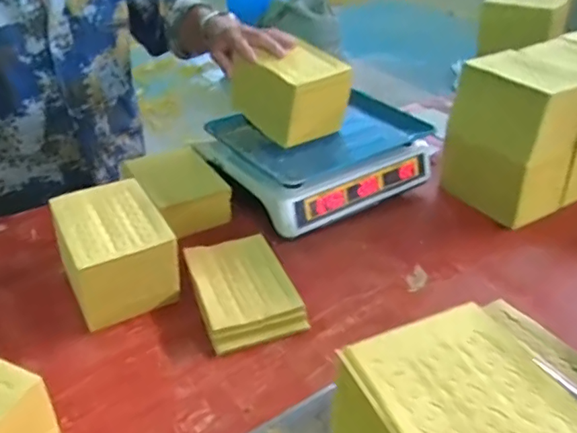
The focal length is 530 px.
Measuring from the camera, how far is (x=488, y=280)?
0.724 m

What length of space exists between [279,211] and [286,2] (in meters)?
2.286

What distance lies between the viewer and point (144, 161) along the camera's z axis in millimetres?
864

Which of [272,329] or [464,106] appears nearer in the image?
[272,329]

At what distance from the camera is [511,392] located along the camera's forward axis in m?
0.334

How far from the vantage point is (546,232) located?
89.0 cm

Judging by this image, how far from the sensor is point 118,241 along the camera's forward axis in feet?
2.055

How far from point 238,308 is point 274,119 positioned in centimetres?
31.8

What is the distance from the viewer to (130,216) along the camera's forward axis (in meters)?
0.667

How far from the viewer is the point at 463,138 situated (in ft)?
2.690

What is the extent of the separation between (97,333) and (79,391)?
0.084 m

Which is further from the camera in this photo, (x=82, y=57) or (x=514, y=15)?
(x=514, y=15)

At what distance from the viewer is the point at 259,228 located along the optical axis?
0.796 meters

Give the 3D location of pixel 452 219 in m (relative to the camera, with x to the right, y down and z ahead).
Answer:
(0.261, 0.005, 0.844)

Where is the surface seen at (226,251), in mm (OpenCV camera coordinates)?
(-85, 48, 735)

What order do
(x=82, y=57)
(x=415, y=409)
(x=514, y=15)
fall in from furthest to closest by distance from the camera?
1. (x=514, y=15)
2. (x=82, y=57)
3. (x=415, y=409)

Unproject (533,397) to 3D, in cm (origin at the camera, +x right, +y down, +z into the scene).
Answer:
(15.3, 11.3, 33.2)

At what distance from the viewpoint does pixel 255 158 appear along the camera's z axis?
2.582 feet

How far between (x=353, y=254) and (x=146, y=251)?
30.1 cm

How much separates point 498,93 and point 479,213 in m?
0.201

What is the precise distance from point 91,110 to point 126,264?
1.480 feet

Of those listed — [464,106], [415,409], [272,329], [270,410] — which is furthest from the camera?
[464,106]

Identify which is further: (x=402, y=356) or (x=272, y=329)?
(x=272, y=329)
